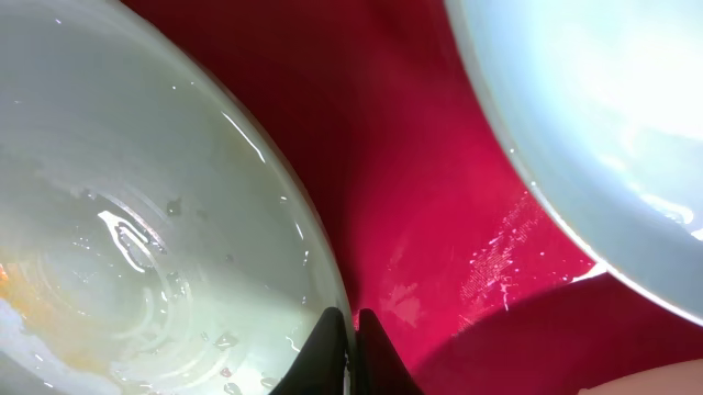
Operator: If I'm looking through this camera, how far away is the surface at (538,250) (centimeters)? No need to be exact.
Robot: 9
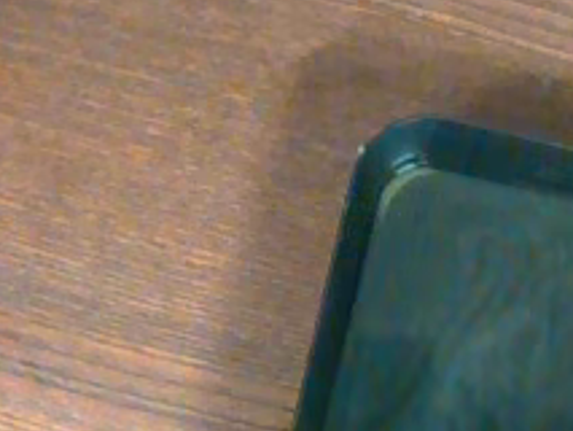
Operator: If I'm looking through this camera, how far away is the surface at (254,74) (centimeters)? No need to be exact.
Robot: 33
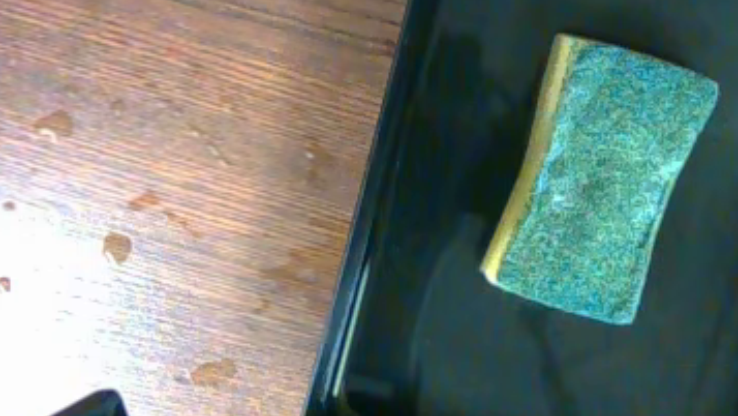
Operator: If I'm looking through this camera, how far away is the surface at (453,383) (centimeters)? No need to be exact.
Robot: 27
